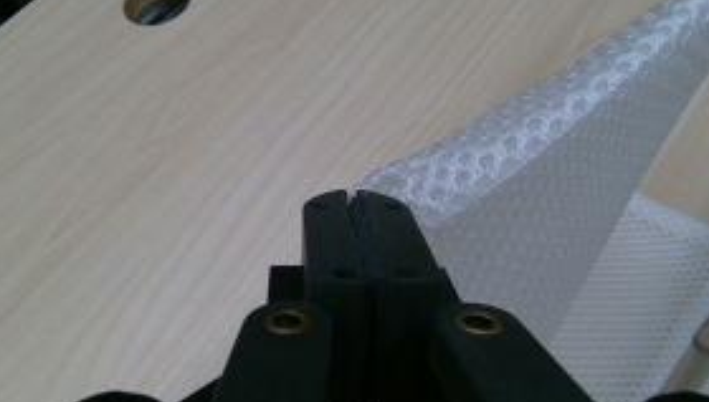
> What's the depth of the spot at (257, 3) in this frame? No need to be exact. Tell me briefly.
The spot at (257, 3) sits 0.37 m from the camera.
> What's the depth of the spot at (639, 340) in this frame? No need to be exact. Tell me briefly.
The spot at (639, 340) sits 0.25 m from the camera.
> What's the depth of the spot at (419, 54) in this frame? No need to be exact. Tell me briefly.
The spot at (419, 54) sits 0.34 m from the camera.
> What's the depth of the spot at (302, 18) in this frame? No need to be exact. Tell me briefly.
The spot at (302, 18) sits 0.36 m from the camera.
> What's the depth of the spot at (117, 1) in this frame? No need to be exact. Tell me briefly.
The spot at (117, 1) sits 0.38 m from the camera.
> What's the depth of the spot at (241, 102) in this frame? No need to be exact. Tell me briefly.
The spot at (241, 102) sits 0.33 m from the camera.
